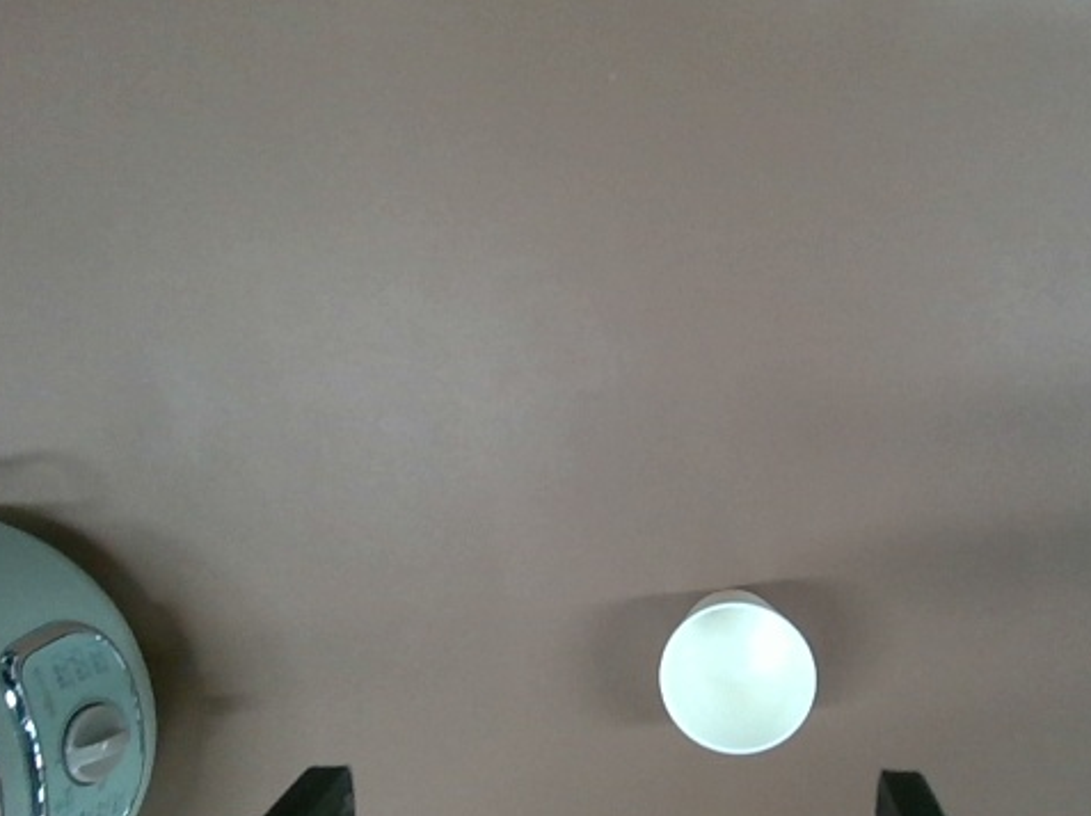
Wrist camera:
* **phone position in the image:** not visible
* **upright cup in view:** Y
